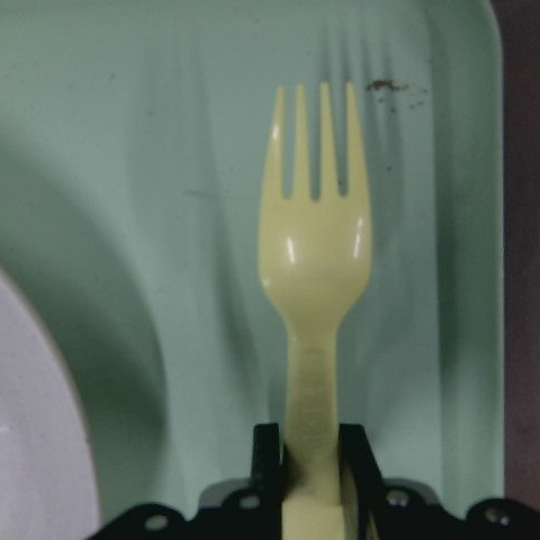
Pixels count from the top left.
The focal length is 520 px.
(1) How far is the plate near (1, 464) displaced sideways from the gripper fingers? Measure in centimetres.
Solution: 9.2 left
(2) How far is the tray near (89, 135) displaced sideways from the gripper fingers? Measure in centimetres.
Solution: 6.2 left
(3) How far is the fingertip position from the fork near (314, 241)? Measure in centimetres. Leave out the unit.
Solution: 6.9
